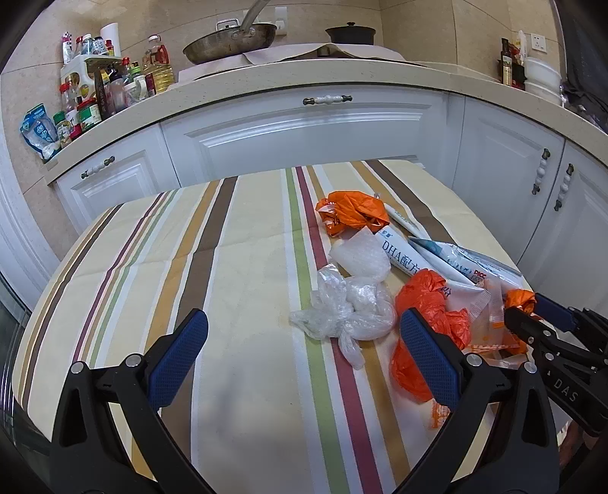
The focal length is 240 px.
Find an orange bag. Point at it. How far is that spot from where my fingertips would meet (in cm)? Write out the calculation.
Where the fingertips would meet: at (304, 307), depth ≈ 13.1 cm
Orange bag: at (357, 209), depth ≈ 23.4 cm
Forward = object depth - fingertip depth = 23.4 - 13.1 = 10.3 cm
Right of the fingertips ≈ 5.4 cm
Down from the fingertips ≈ -7.2 cm
Total distance = sqrt(forward^2 + right^2 + down^2) = sqrt(10.3^2 + 5.4^2 + (-7.2)^2) = 13.7 cm
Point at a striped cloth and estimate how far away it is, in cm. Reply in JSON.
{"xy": [271, 410], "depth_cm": 13.4}
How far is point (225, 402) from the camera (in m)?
0.138
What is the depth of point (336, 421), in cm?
12.5
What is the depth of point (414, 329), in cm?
9.6
